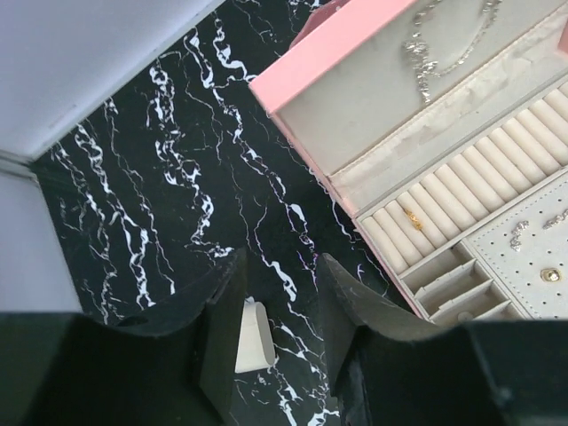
- Toward the case seen at 450,186: must the lid seen at 342,89 shift left or right in the frame?
- Right
- Pick the lid seen at 342,89 as your reference: is the cream block seen at 474,157 to the left or to the right in the frame?
- Right
- The case seen at 450,186 is the goal; which way does the lid seen at 342,89 move relative to the camera: farther or closer?
- Farther
- With the cream block seen at 474,157 as the destination, does the lid seen at 342,89 travel closer to the camera or farther from the camera?
- Farther
- Where is the lid seen at 342,89 vertically in the frame compared to the case seen at 450,186, up or down?
- Up
- To head to the lid seen at 342,89, should the cream block seen at 474,157 move down or up in the image?
- Up
